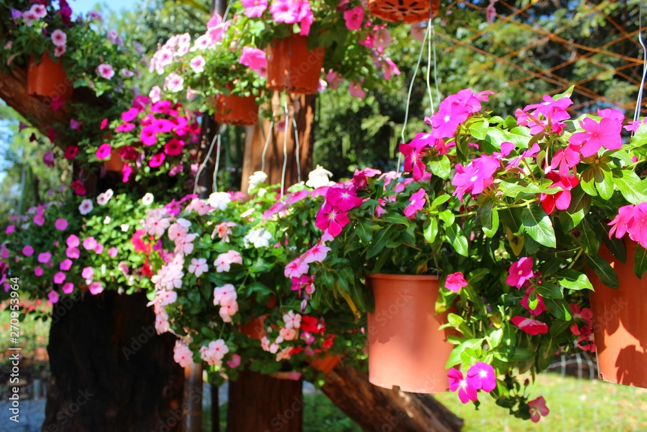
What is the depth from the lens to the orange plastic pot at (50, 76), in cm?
221.3
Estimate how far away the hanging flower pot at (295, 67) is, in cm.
178.9
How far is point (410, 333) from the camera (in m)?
1.108
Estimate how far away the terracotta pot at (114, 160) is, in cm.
224.6
